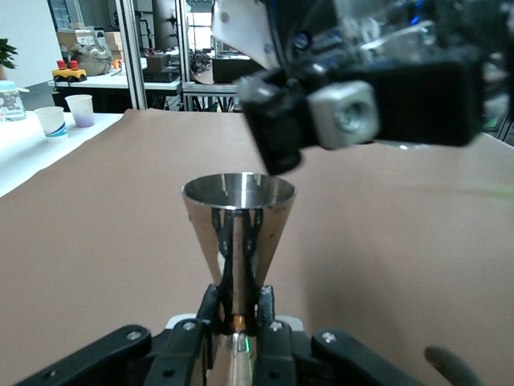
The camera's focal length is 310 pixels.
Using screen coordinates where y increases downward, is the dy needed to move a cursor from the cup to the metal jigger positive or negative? positive
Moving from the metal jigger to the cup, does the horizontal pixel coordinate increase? no
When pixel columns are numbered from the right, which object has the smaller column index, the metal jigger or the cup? the metal jigger
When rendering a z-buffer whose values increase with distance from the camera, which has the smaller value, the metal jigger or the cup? the metal jigger
